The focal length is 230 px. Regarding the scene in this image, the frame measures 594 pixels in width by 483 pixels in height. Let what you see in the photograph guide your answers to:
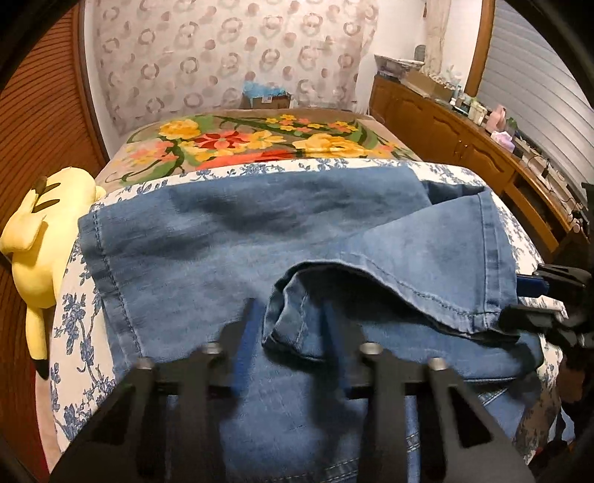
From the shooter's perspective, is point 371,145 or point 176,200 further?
point 371,145

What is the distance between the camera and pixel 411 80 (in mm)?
1243

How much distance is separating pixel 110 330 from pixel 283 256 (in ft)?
0.405

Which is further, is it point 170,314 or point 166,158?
point 166,158

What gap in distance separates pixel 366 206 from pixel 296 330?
0.359 feet

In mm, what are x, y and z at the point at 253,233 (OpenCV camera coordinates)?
(-23, -10, 139)

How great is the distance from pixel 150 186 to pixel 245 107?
1654 millimetres

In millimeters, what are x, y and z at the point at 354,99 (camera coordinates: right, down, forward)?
(570, -1343, 1677)

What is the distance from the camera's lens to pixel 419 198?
0.174 metres

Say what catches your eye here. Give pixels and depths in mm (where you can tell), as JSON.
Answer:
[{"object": "cluttered wooden sideboard", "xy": [464, 138], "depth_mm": 995}, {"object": "yellow plush toy", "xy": [41, 238]}, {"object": "floral blanket", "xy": [241, 141], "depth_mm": 834}]

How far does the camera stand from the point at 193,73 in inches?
48.34

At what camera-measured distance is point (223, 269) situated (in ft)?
0.416

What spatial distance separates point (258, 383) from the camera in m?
0.098

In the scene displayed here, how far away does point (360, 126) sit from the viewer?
3.581 ft

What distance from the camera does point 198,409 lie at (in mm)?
49

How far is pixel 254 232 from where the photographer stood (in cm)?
14.0

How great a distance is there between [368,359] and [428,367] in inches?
0.94

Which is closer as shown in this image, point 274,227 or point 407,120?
point 274,227
